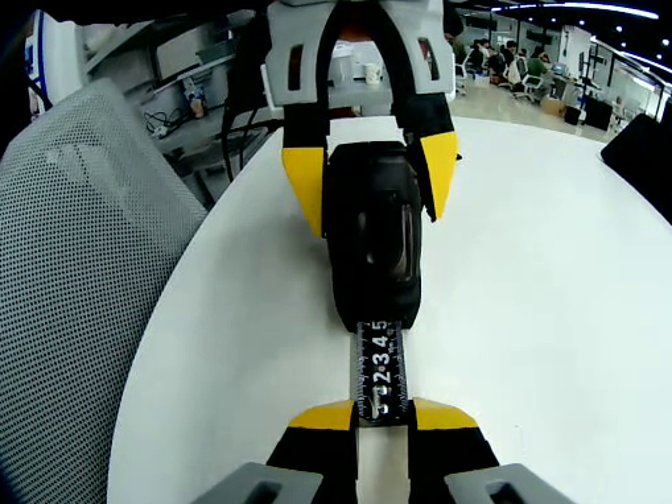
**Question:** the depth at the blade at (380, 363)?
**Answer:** I'd say 12.4 centimeters.

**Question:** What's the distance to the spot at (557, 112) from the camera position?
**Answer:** Its depth is about 278.5 centimeters.

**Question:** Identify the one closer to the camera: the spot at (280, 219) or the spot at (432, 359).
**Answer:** That would be the spot at (432, 359).

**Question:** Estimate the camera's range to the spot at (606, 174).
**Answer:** I'd say 26.2 centimeters.

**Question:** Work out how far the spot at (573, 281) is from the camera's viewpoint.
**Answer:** It's about 14.8 centimeters away.

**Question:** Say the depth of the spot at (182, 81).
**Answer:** I'd estimate 101.1 centimeters.

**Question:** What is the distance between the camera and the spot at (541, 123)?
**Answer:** Looks like 252.4 centimeters.

